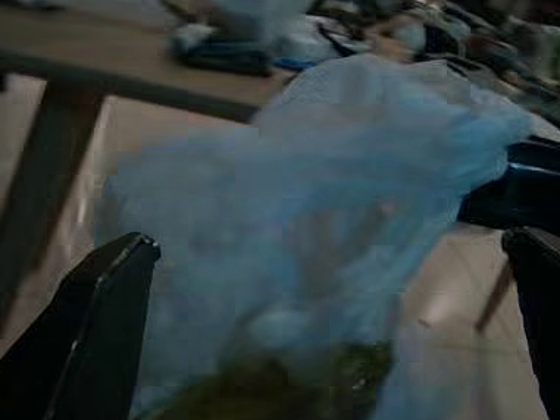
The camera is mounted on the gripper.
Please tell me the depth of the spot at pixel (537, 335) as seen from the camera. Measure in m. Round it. 0.10m or so.
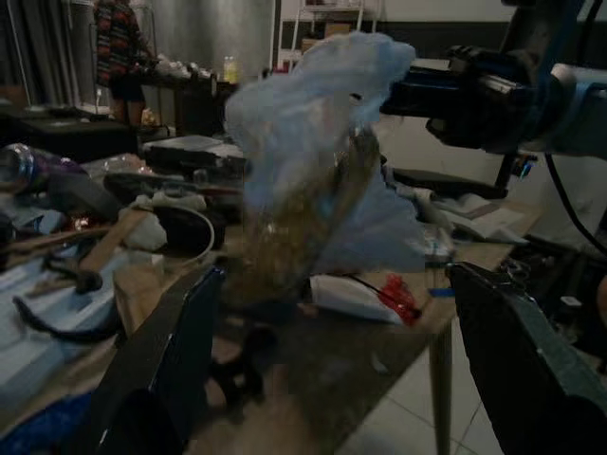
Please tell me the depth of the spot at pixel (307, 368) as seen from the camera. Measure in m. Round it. 0.31m or so.
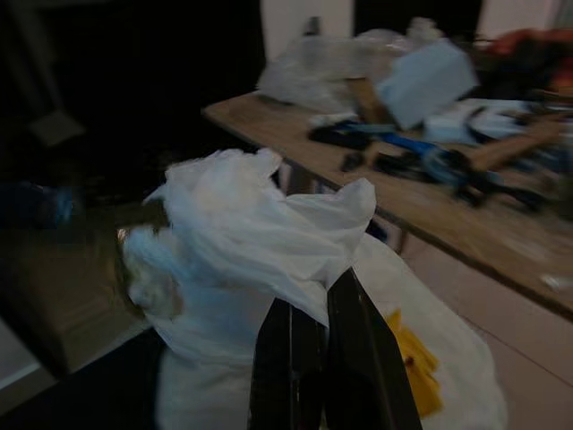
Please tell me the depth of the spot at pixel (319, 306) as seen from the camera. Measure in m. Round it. 0.07m or so.
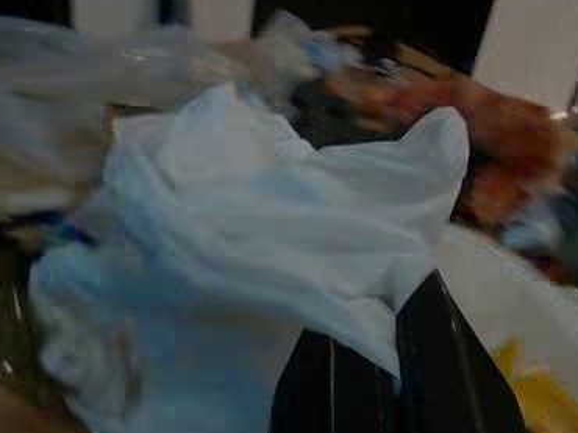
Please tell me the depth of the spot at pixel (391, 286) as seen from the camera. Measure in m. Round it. 0.09m or so.
